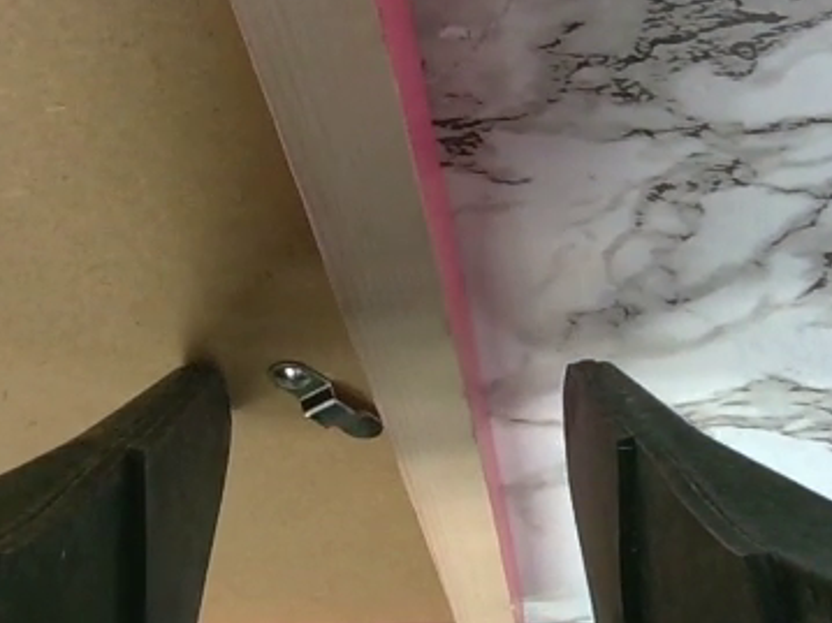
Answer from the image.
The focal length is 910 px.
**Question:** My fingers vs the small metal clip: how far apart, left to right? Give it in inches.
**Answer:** 0.4 left

